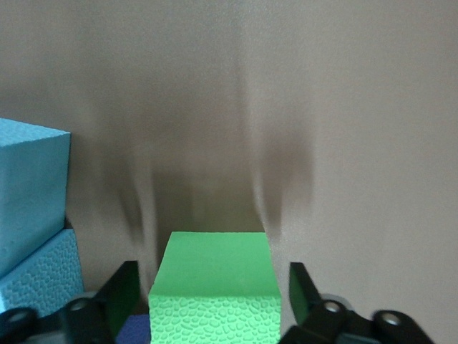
Which half of the picture would contain the outer light blue block at x=33, y=150, left or right, after a flip that keeps the top and bottom edges where they are?
=> right
Seen from the reverse side of a transparent slide of this photo, which side of the green block at x=215, y=294 is the outer light blue block at x=33, y=150 on: left or right?
=> right
If this photo were rotated 180 degrees, which would then sit nearer the top edge, the outer light blue block at x=33, y=150 or the green block at x=215, y=294?
=> the green block
If you spun the picture half a turn, which of the green block at x=215, y=294 or the outer light blue block at x=33, y=150 would sit higher in the frame?
=> the green block
